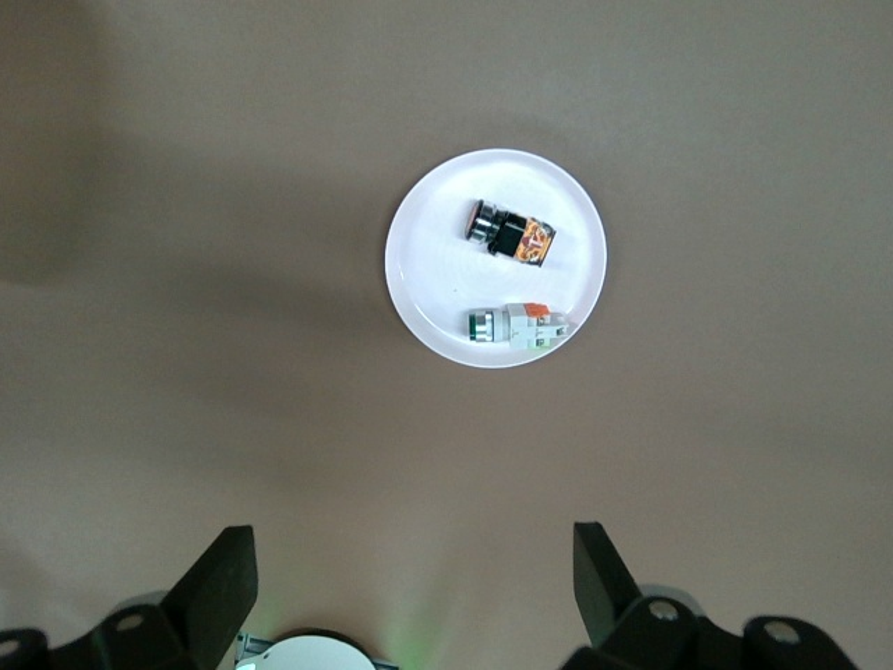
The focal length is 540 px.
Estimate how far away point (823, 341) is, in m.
0.485
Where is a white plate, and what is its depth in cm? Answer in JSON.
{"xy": [441, 275], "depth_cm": 46.7}
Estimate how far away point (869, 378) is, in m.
0.497
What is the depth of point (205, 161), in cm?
44.1
